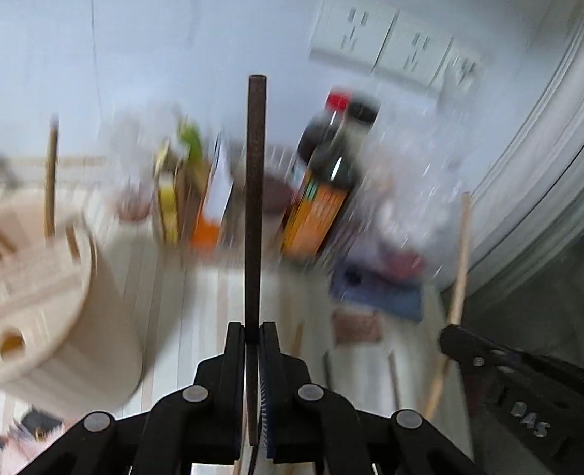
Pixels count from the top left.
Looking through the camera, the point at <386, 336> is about 419 mm away.
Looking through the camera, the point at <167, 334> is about 337 mm away.
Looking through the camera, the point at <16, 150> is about 349 mm away.
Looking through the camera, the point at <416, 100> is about 383 mm away.
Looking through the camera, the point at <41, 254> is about 149 mm away.
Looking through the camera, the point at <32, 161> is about 372 mm away.
